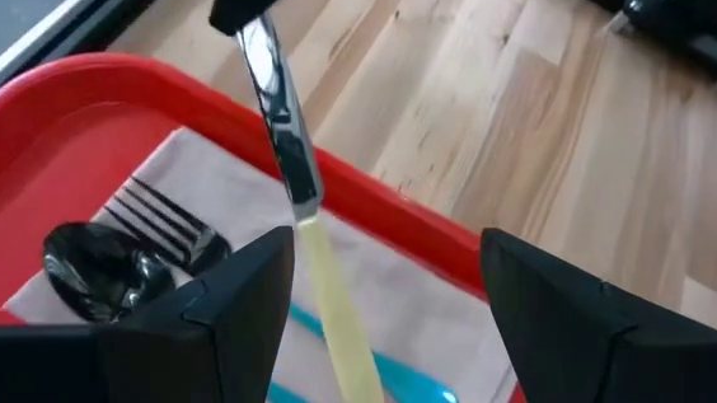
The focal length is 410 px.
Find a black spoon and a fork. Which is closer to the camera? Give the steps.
Black spoon: at (108, 276), depth ~ 19.0 cm
Fork: at (202, 248), depth ~ 21.9 cm
Compare the depths: 19.0 < 21.9
Closer: black spoon
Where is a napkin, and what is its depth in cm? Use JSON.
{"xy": [431, 327], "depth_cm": 22.7}
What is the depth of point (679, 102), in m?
0.34
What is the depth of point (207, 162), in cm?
23.5
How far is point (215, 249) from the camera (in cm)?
22.0
